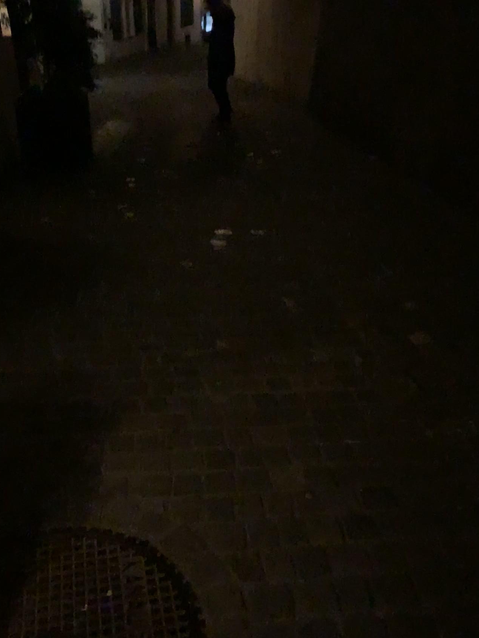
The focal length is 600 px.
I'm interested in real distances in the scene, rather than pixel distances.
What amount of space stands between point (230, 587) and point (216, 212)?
3.24 metres

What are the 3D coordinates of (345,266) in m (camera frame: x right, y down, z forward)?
(0.63, -0.31, 3.58)

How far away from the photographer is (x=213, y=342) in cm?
268

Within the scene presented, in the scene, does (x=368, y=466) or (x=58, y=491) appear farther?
(x=368, y=466)

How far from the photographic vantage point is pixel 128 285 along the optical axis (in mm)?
3200

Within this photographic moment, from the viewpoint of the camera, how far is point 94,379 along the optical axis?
237 centimetres

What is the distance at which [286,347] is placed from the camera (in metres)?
2.66

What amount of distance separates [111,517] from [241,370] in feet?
2.97

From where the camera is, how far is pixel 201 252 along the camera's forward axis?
12.2ft

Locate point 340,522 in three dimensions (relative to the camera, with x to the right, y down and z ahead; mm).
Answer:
(293, 594, 1745)

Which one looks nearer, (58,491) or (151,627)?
(151,627)

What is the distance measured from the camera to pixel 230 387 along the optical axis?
2355mm

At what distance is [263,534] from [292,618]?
0.89 ft

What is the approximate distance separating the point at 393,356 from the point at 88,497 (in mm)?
1445

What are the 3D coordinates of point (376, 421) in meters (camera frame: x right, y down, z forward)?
(0.50, 0.37, 2.20)

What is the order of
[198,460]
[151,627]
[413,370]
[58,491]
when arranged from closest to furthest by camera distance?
1. [151,627]
2. [58,491]
3. [198,460]
4. [413,370]

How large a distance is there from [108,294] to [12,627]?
74.2 inches

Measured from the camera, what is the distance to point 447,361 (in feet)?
8.43

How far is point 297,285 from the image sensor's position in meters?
3.29

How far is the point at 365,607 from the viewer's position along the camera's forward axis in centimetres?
150

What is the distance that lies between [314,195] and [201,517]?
3.45m

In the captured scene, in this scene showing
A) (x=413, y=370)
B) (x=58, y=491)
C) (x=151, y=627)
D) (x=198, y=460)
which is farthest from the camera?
(x=413, y=370)
